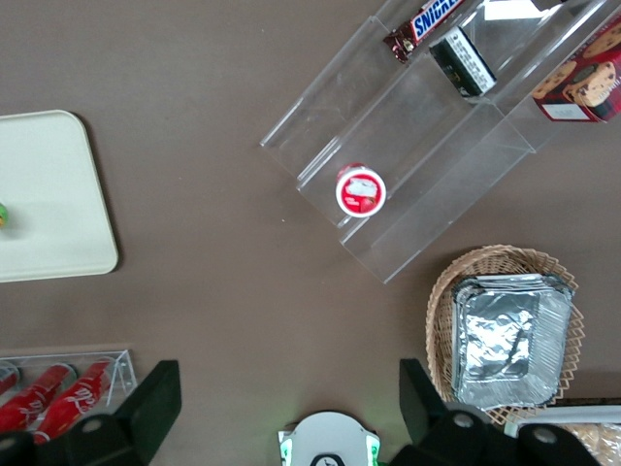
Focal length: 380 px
range to the surface at (387, 403)	70 cm
the surface at (24, 206) observed depth	61 cm
the surface at (550, 55) distance from lens	39 cm
depth to the surface at (478, 405)	60 cm
real distance the surface at (24, 206) to the surface at (143, 236)	20 cm
d(the surface at (499, 183), the surface at (478, 405))	36 cm
depth reading for the surface at (221, 391)	71 cm
